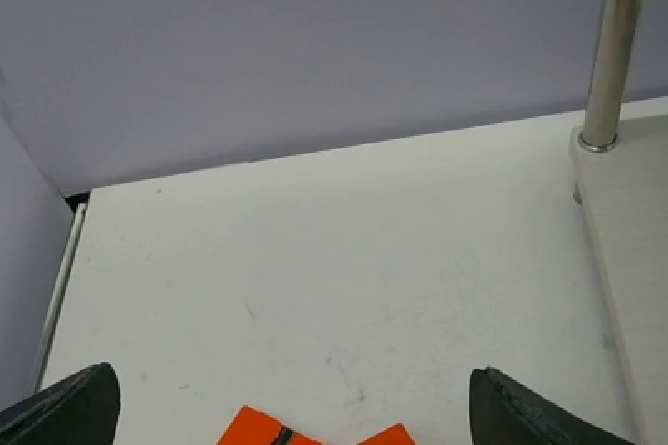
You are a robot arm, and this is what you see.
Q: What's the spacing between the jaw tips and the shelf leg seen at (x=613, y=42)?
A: From the end effector fingertips to the shelf leg seen at (x=613, y=42) it is 39.9 centimeters.
